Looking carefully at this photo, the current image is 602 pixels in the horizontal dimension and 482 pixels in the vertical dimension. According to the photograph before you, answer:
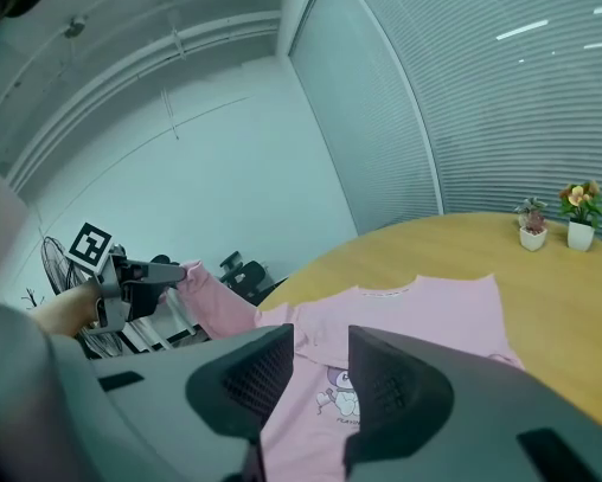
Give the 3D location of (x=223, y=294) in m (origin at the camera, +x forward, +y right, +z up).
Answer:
(0.350, -0.160, -0.108)

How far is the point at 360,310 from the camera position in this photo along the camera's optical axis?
348 millimetres

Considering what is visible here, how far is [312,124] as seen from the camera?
1.631m

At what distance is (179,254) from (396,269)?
2096 mm

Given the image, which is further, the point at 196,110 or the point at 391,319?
the point at 196,110

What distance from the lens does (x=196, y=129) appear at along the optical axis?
1.547 meters

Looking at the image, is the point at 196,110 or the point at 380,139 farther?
the point at 196,110

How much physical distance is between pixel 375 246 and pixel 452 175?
0.614 m

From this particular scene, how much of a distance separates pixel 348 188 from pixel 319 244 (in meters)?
0.691

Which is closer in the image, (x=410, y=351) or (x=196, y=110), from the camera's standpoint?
(x=410, y=351)

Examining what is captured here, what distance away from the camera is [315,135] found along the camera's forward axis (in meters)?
1.660

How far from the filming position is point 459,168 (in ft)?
2.054

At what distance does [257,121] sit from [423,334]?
2.037 meters

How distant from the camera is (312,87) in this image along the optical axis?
4.420ft

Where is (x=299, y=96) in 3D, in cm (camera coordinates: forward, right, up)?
(156.1, -5.4, 149.9)

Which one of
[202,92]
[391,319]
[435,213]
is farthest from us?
[202,92]

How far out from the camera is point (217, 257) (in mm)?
1877

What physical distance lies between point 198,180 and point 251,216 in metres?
0.664

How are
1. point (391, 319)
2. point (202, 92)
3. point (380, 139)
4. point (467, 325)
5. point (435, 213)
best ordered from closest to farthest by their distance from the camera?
point (467, 325) → point (391, 319) → point (435, 213) → point (380, 139) → point (202, 92)

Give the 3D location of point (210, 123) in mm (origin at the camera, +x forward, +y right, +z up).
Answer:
(1556, -950, 1180)

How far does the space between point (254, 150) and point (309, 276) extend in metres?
1.569

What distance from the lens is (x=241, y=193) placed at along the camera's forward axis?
1.761 m

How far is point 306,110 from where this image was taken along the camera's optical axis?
159.4 cm
